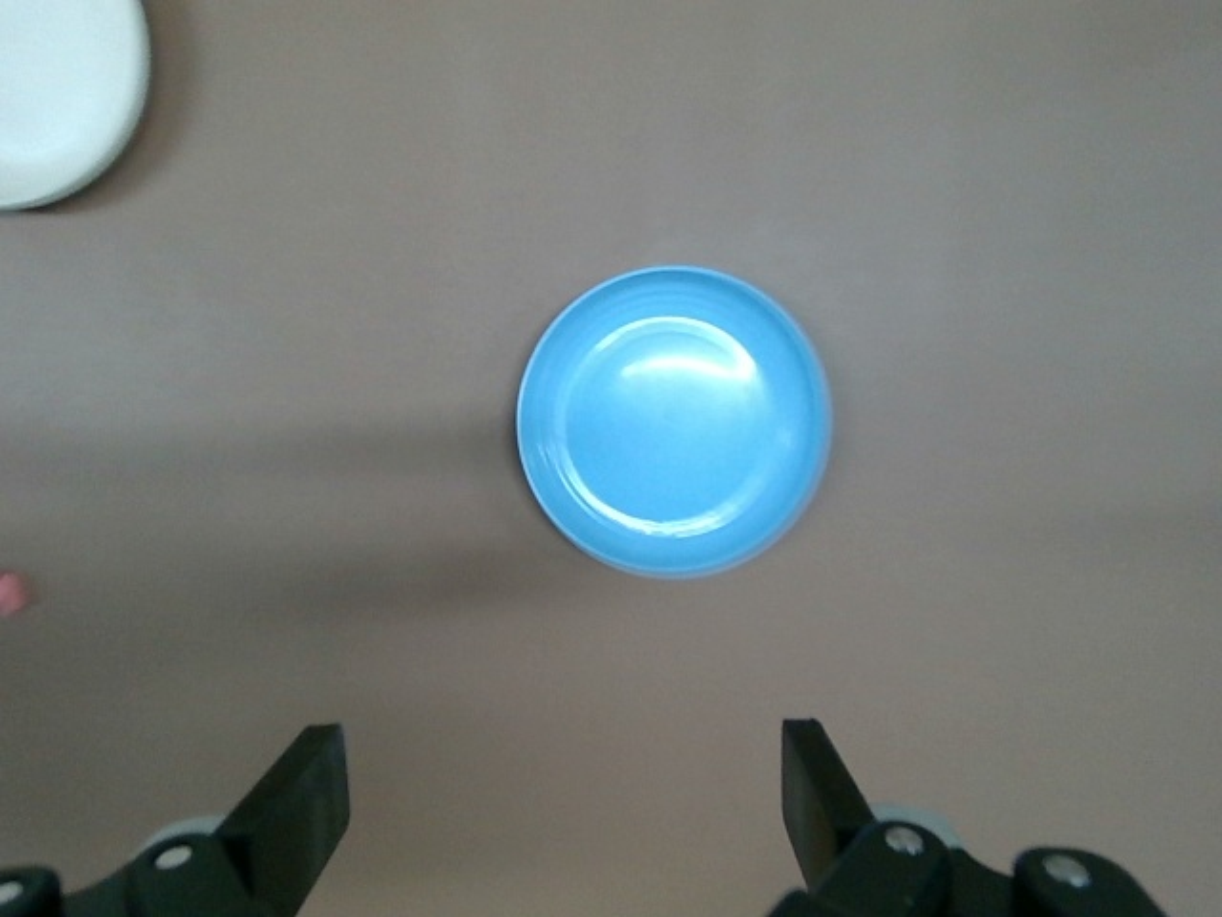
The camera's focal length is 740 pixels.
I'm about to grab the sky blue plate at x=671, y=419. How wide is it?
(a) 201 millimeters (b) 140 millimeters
(a) 201 millimeters
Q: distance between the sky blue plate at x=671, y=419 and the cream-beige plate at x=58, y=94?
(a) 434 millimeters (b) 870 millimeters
(a) 434 millimeters
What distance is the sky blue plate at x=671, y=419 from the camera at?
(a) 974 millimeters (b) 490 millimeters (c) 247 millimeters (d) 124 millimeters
(b) 490 millimeters
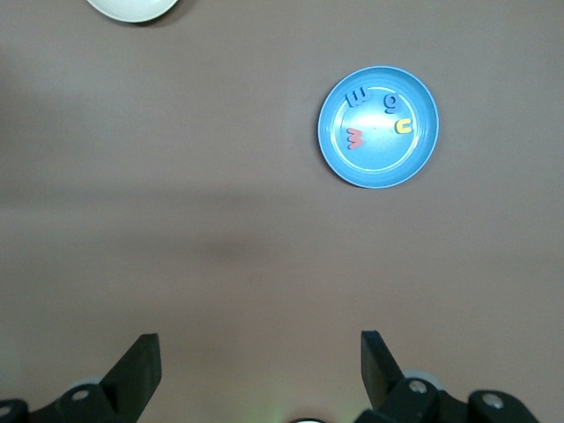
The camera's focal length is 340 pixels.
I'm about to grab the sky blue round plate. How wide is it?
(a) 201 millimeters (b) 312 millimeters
(a) 201 millimeters
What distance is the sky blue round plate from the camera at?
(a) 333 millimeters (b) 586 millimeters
(b) 586 millimeters
